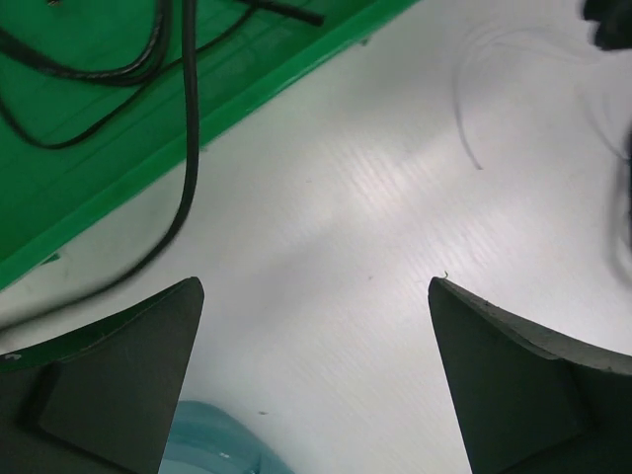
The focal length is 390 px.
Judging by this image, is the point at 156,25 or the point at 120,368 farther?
the point at 156,25

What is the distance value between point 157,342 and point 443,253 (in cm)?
22.9

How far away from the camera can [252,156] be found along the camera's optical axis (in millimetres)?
268

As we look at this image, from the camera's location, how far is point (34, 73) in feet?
0.81

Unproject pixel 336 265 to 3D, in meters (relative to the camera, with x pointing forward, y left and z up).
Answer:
(0.286, -0.013, -0.016)

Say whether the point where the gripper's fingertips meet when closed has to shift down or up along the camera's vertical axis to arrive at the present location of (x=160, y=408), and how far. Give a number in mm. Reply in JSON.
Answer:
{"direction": "down", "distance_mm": 31}

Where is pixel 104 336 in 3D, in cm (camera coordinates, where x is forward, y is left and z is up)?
(9.0, 5.0, -2.2)

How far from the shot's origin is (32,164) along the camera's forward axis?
0.26 meters

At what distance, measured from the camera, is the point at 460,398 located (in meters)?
0.12

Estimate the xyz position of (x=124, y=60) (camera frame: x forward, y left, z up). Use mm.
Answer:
(248, 125, 118)

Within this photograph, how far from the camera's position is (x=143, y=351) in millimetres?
102

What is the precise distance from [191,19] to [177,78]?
0.04 metres

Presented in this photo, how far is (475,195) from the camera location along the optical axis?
284 millimetres

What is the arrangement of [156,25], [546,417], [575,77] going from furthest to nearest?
[575,77]
[156,25]
[546,417]

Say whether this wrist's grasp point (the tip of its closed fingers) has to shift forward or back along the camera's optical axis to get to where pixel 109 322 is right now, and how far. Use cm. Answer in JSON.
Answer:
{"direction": "back", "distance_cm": 5.0}

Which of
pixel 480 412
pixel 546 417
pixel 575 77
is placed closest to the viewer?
pixel 546 417

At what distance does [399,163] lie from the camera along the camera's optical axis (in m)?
0.28

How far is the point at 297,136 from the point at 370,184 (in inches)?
2.41

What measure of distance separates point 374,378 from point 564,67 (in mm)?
267

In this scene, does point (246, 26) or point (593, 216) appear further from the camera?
point (593, 216)

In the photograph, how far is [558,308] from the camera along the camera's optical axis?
305mm

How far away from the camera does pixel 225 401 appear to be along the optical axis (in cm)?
29.8

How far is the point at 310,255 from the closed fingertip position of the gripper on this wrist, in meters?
0.13

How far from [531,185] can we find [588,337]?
0.14 metres

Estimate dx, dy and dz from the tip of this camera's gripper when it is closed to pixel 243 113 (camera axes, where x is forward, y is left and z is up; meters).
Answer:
(0.058, 0.039, 0.087)

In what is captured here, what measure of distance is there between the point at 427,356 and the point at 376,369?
4.1cm

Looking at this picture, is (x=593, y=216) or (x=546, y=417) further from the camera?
(x=593, y=216)
